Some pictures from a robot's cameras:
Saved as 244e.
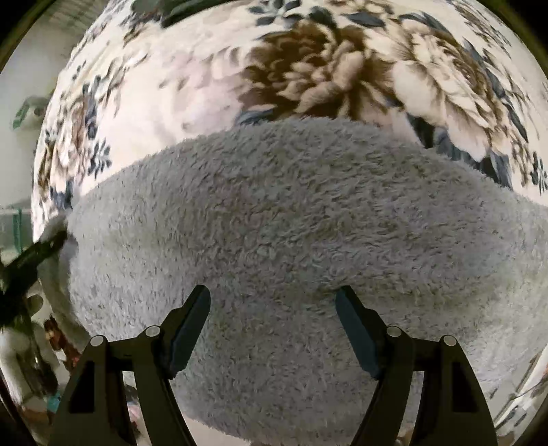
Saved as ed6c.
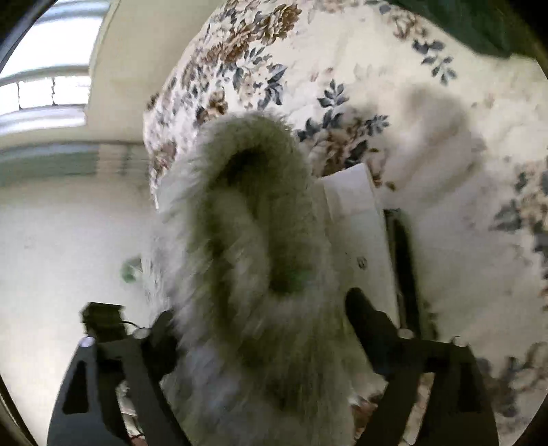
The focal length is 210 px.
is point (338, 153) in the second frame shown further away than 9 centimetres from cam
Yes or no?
yes
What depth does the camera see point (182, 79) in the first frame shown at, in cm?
10.6 centimetres
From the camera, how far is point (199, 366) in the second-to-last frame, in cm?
8.4 centimetres
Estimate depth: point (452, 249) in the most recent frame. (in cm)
11.7 centimetres
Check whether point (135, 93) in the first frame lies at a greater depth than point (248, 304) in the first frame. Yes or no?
yes
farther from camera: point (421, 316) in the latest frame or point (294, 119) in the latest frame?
point (294, 119) in the latest frame
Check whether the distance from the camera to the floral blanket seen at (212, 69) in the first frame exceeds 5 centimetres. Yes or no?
yes
